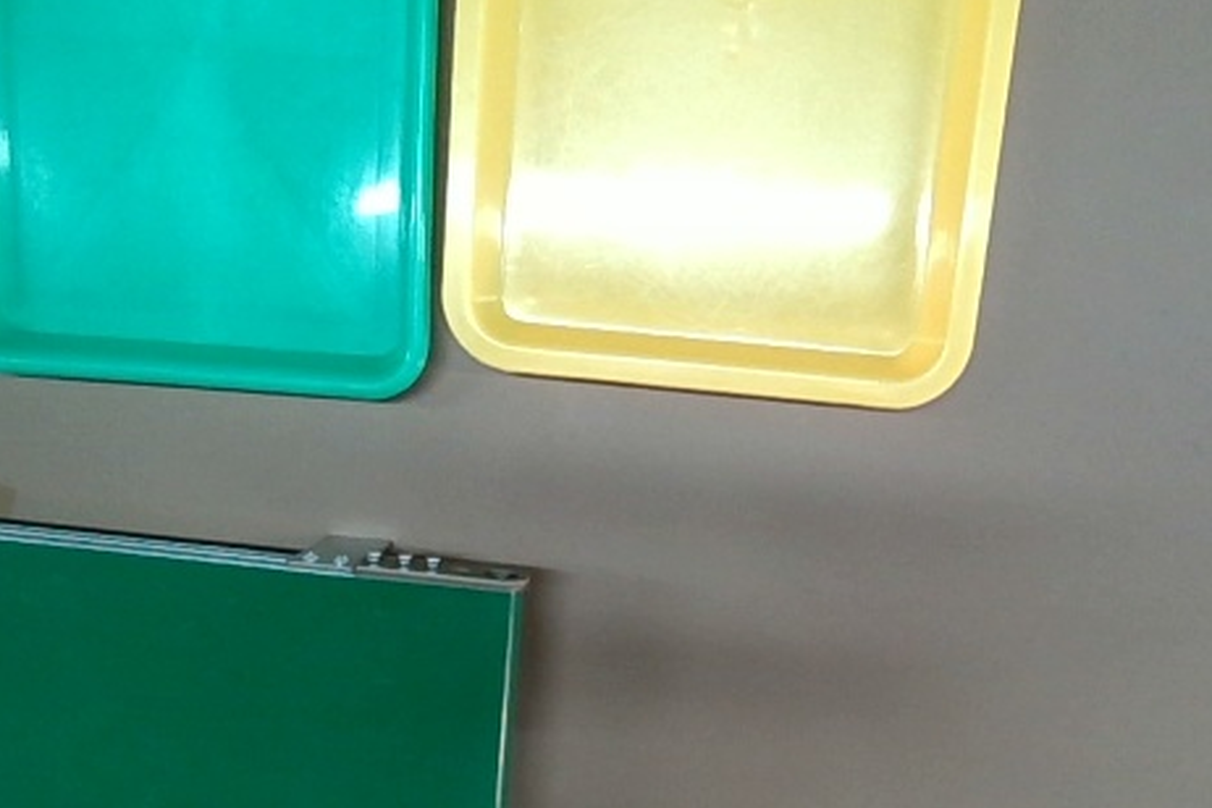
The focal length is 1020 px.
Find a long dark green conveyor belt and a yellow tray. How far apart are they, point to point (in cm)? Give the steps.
Long dark green conveyor belt: pixel (163, 686), depth ≈ 49.5 cm
Yellow tray: pixel (704, 379), depth ≈ 51.6 cm
Gap across the image ≈ 30.6 cm
Depth gap = 51.6 − 49.5 = 2.1 cm
Straight-line distance = √(gap across the image² + depth gap²) = √(30.6² + 2.1²) = 30.7 cm
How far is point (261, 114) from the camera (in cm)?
51.3
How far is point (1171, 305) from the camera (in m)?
0.527
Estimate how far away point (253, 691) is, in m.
0.496
